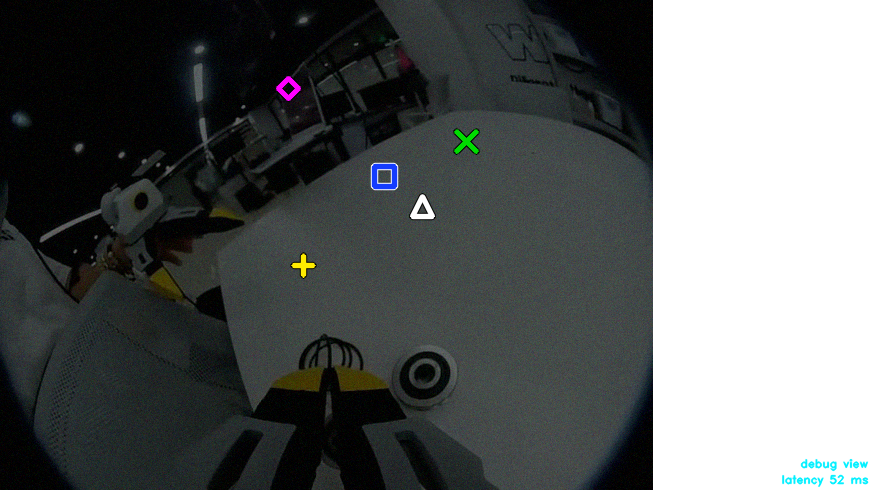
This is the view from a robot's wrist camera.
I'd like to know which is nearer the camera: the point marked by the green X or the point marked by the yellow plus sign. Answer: the point marked by the yellow plus sign
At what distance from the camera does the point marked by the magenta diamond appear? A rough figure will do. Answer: 24 inches
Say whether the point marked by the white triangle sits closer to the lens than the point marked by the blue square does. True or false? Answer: true
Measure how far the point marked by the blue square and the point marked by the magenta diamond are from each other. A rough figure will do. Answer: 23 inches
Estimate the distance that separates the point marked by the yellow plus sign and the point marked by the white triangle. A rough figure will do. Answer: 7 inches
